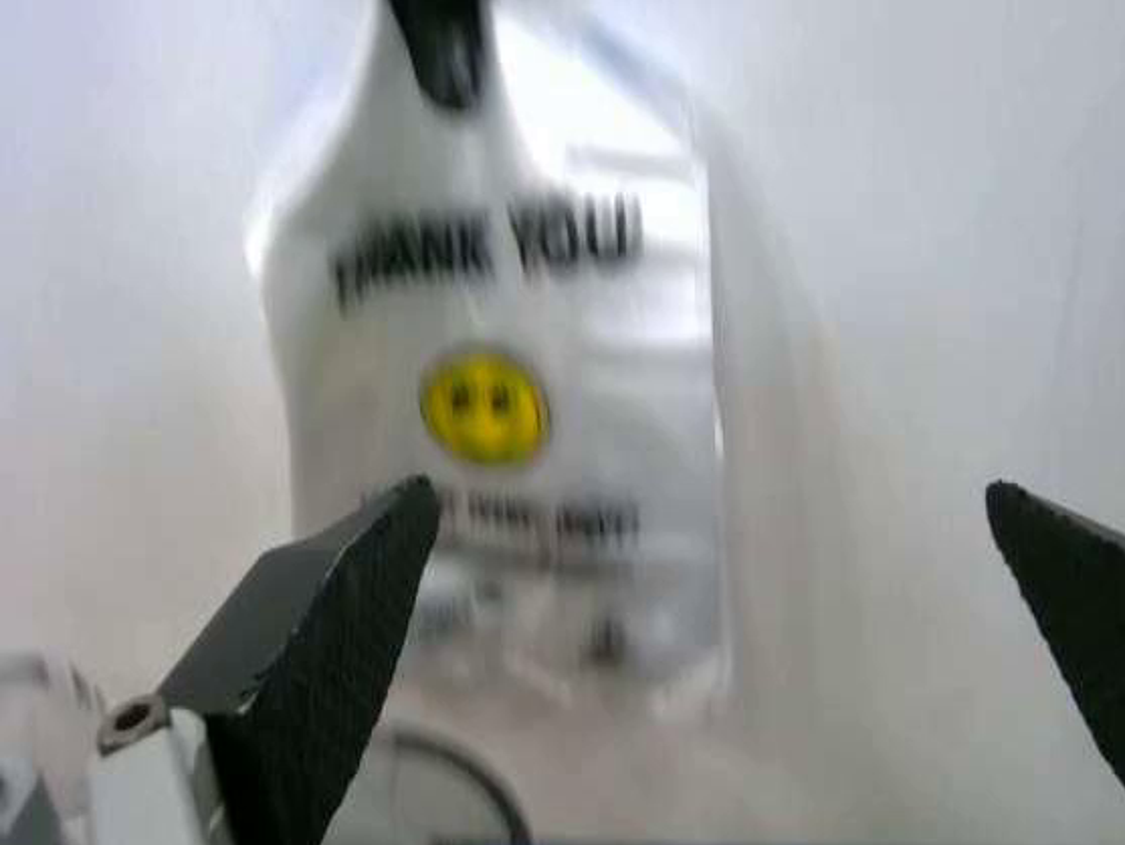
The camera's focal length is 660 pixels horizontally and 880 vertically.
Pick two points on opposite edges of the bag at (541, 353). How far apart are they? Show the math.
Real span ~ 26.0 cm
Opposite edges: (279, 369), (711, 344)
Span in the image = sqrt((711 - 279)**2 + (369 - 344)**2) = 433 px
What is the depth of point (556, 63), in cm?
39.4
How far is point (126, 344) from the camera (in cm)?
50.8
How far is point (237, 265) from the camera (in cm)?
48.0
